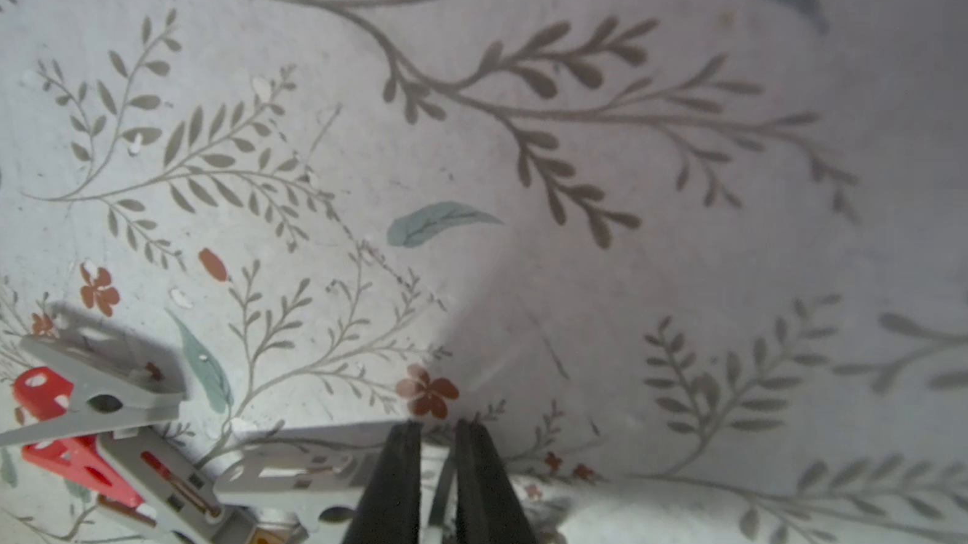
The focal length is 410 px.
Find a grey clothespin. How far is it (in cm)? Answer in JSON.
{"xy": [202, 528], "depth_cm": 12.2}
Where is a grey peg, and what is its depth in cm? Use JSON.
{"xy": [312, 485], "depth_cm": 10.3}
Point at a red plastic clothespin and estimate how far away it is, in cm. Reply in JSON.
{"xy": [42, 390], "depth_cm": 13.5}
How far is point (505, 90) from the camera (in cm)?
7.6
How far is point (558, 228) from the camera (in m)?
0.079
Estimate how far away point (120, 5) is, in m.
0.097
